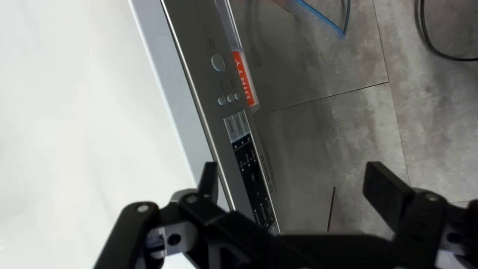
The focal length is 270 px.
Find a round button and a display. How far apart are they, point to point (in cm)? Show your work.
Round button: at (217, 62), depth ≈ 30.3 cm
Display: at (254, 175), depth ≈ 33.2 cm
Gap in the image plane ≈ 13.6 cm
Depth gap = 33.2 - 30.3 = 2.9 cm
Straight-line distance = sqrt(gap in the image plane^2 + depth gap^2) = sqrt(13.6^2 + 2.9^2) = 13.9 cm
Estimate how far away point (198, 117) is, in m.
0.269
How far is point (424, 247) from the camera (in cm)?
8.0
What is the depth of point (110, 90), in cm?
25.3
